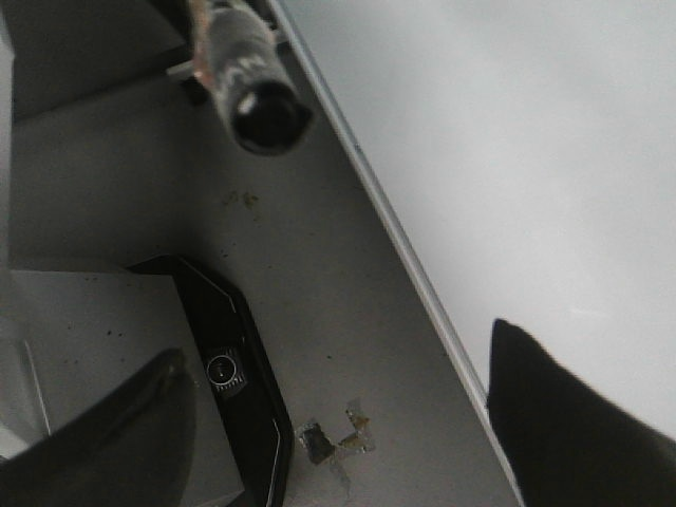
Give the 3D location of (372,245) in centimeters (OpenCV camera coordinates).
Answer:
(8.1, 0.9, 111.7)

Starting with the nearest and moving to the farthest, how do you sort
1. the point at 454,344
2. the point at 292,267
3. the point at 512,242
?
the point at 512,242, the point at 454,344, the point at 292,267

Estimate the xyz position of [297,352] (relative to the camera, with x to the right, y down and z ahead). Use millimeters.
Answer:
(-76, 226, 1062)

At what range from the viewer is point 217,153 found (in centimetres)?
119.1

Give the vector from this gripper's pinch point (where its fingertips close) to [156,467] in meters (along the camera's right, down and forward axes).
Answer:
(-0.034, 0.008, -0.024)

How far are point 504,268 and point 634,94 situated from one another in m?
0.135

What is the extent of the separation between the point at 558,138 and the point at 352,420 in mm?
821

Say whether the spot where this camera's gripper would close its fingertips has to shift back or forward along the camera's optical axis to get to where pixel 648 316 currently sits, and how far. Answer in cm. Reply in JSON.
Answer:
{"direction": "forward", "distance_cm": 18.0}

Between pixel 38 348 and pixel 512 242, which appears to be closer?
pixel 512 242

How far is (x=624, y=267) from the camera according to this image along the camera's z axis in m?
0.302

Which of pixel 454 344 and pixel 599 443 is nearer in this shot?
pixel 599 443

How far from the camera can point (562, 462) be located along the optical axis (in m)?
0.083

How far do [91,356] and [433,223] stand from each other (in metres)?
0.447

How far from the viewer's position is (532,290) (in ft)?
1.153

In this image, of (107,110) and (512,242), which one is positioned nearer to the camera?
(512,242)

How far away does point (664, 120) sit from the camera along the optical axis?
27.5 cm

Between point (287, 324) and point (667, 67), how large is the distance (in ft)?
2.923

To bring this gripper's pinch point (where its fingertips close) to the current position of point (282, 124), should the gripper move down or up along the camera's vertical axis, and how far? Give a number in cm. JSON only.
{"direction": "up", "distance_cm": 5.7}

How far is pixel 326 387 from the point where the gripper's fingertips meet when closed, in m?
0.961

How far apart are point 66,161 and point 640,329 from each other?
47.20 inches

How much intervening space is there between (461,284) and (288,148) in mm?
307

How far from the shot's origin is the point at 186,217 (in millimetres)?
1146

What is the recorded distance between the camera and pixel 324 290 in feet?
3.601

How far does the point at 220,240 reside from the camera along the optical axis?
1130 millimetres

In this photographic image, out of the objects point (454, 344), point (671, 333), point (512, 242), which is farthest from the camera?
point (454, 344)

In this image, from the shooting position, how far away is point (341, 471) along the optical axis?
0.998 m

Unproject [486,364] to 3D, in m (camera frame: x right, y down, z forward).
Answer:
(0.114, 0.093, 0.392)
